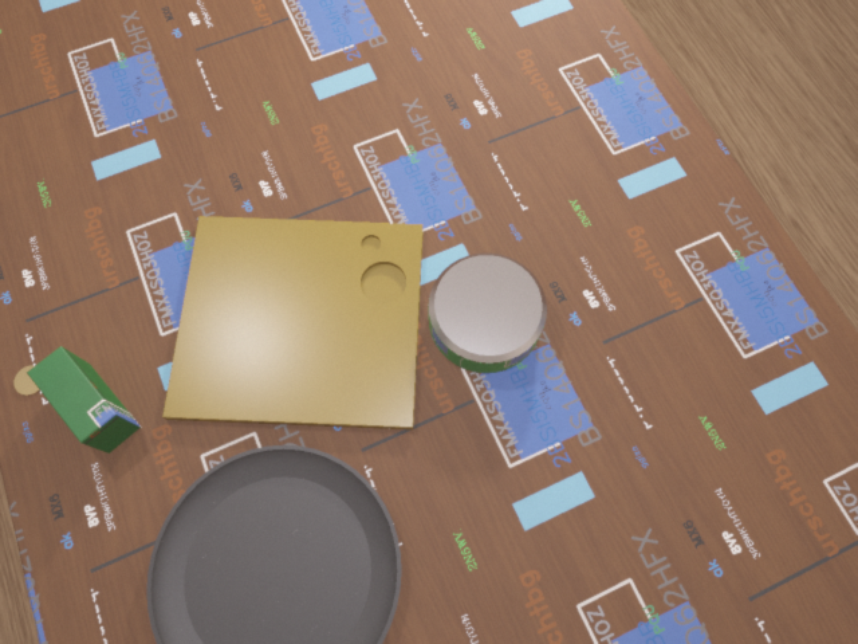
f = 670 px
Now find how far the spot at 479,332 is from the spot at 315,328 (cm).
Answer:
12.3 centimeters.
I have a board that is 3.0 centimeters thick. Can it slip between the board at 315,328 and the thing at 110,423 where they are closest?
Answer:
No.
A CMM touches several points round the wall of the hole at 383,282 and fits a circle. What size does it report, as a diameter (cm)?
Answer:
3.5 centimeters.
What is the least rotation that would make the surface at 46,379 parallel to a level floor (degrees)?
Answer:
0°.
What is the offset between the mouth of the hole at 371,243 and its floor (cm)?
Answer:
0.4 centimeters.
